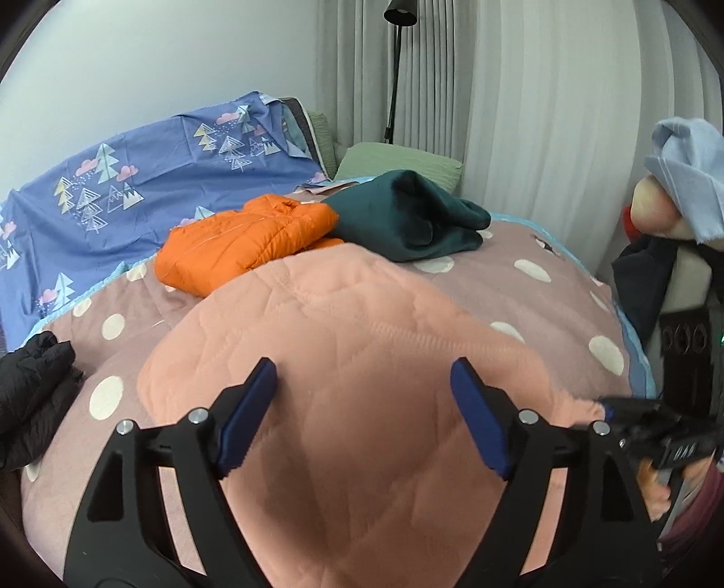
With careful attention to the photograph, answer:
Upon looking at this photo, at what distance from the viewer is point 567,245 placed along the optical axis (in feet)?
2.701

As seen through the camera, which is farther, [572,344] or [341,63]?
[341,63]

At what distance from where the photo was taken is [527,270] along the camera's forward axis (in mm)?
423

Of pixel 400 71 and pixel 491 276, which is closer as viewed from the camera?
pixel 491 276

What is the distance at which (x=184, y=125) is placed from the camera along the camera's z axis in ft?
2.502

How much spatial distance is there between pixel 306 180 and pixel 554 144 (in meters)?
1.003

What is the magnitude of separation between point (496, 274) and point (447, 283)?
0.307 feet

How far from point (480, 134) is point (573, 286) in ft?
2.594

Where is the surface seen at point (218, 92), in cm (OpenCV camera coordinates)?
(-64.8, -88.3, 88.9)

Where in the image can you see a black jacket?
(31, 389)

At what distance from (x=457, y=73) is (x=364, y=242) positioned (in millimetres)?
931

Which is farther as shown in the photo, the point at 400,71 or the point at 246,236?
the point at 400,71

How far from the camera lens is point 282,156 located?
102.9 centimetres

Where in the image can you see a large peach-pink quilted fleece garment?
(362, 362)

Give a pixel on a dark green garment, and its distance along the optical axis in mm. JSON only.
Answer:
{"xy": [407, 213], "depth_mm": 397}

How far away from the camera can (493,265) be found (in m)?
0.436

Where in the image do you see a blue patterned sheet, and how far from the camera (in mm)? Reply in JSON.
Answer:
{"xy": [135, 181], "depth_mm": 666}

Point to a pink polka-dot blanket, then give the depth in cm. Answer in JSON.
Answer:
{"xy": [520, 281], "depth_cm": 39.7}

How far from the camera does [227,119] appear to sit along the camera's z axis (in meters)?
0.850

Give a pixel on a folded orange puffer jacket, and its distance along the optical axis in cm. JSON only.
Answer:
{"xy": [244, 240], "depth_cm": 36.2}

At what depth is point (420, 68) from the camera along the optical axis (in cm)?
88.8

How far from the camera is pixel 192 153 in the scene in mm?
797

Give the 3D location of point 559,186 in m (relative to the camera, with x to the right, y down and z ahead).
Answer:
(0.707, -0.368, 0.764)
